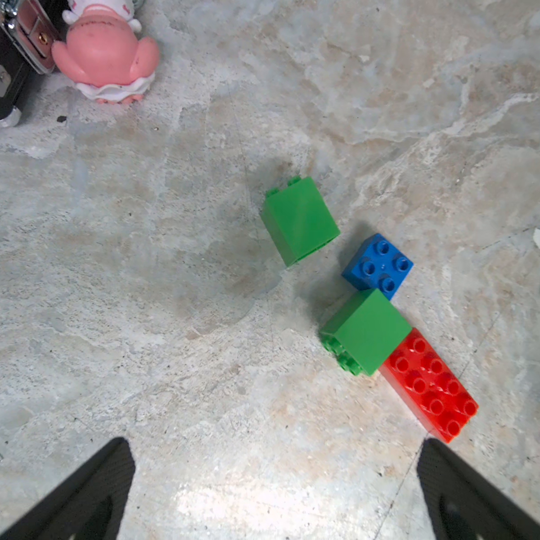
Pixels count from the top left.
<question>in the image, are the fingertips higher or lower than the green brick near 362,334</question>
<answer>lower</answer>
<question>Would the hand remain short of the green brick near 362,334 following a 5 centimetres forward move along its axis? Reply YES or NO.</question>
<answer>YES</answer>
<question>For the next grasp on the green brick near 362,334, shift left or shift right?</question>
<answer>right</answer>
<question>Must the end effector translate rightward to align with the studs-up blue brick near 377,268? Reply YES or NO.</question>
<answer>YES</answer>
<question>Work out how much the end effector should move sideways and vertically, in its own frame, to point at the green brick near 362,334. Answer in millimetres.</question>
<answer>right 52 millimetres; down 22 millimetres</answer>
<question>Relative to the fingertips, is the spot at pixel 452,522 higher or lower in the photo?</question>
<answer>lower</answer>
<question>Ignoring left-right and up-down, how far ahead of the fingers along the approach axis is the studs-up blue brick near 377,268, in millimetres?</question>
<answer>~114 millimetres</answer>
